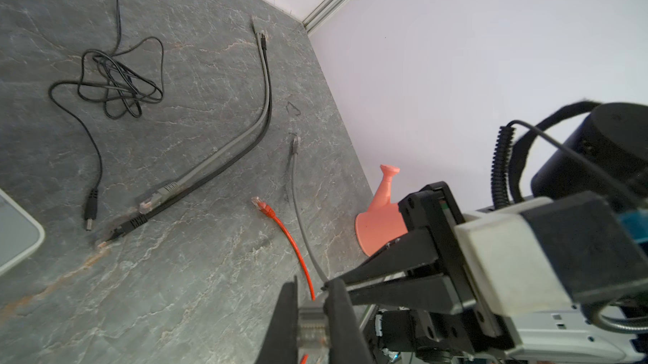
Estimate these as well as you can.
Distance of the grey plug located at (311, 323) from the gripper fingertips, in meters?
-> 0.014 meters
